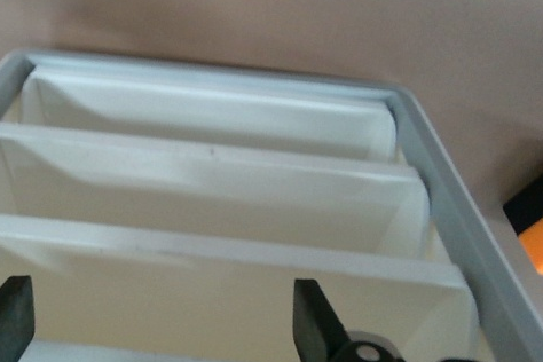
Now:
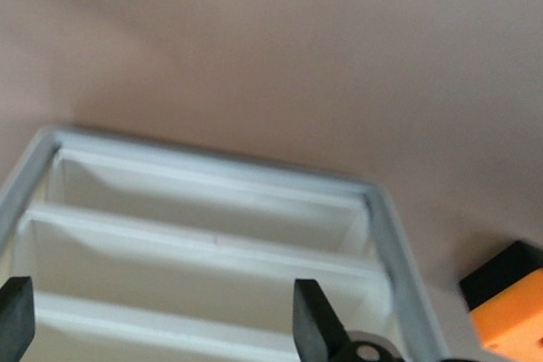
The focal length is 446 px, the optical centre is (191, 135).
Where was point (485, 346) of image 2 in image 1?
[540, 270]
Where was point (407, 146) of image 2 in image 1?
[436, 35]
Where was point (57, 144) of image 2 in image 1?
[29, 66]
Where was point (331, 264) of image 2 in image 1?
[356, 171]
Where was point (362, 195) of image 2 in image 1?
[384, 101]
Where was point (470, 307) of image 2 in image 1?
[518, 230]
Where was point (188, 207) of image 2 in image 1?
[184, 132]
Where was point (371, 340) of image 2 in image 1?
on the gripper
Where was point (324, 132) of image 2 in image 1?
[336, 26]
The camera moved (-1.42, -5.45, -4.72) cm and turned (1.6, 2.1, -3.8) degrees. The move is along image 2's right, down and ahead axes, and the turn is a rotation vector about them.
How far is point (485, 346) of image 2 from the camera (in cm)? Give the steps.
Match in image 1: (540, 270)
Lens distortion: small
Without the rotation = (540, 270) rotated by (-1.6, -2.1, 3.8) degrees = (508, 302)
Parallax in y = 302 − 346 = -44 px
Pixels from centre = 302 − 135 = 167 px
Depth = (focal length × move down − pixels from centre × move ahead) ÷ parallax = (446 × (-5.45) − 167 × (-4.72)) ÷ (-44) = (-2430.7 − (-788.24)) ÷ (-44) = -1642.46 ÷ (-44) = 37.3 cm
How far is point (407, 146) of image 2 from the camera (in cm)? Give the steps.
Match in image 1: (436, 35)
Lens distortion: small
Without the rotation = (436, 35) rotated by (-1.6, -2.1, 3.8) degrees = (419, 65)
Parallax in y = 65 − 146 = -81 px
Pixels from centre = 65 − 135 = -70 px
Depth = (focal length × move down − pixels from centre × move ahead) ÷ parallax = (446 × (-5.45) − (-70) × (-4.72)) ÷ (-81) = (-2430.7 − 330.4) ÷ (-81) = -2761.1 ÷ (-81) = 34.1 cm
